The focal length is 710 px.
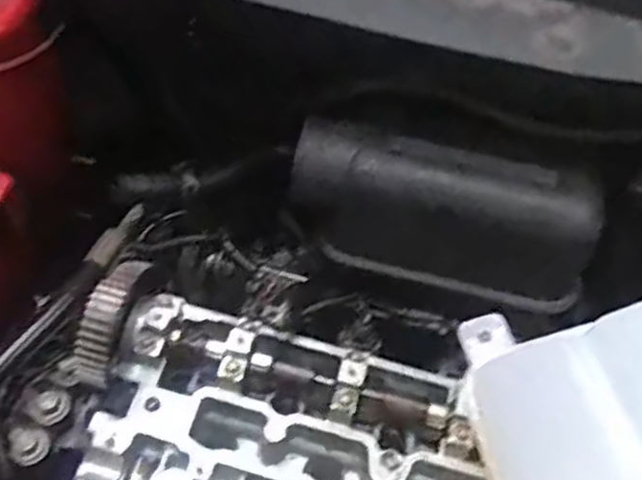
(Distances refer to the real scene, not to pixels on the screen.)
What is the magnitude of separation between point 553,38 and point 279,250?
367 millimetres

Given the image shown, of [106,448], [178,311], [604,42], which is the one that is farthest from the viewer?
[178,311]

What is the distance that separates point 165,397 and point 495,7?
0.389 meters

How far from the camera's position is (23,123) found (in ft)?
1.907

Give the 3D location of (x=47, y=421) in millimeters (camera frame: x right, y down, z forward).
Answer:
(-241, 159, 612)

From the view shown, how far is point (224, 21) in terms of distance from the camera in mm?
508

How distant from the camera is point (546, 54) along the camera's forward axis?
43.9 cm

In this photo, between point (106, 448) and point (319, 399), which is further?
point (319, 399)

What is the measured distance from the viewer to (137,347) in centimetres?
57.8

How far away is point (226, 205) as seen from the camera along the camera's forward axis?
0.674m

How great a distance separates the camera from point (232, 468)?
553 millimetres

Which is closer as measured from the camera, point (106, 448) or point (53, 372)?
point (106, 448)

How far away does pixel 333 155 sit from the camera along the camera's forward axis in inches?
20.80

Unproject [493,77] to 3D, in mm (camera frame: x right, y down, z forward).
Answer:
(134, -126, 556)

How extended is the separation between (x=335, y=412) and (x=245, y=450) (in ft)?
0.287

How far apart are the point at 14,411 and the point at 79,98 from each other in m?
0.285

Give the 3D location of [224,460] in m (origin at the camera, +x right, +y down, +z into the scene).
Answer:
(-0.077, 0.175, 0.559)

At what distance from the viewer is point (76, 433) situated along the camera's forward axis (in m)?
0.644

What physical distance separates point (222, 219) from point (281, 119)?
0.452ft

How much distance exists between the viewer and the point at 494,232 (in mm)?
514

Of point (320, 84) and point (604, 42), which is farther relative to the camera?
point (320, 84)

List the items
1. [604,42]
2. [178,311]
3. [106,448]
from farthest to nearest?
[178,311]
[106,448]
[604,42]

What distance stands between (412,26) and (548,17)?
0.089 m
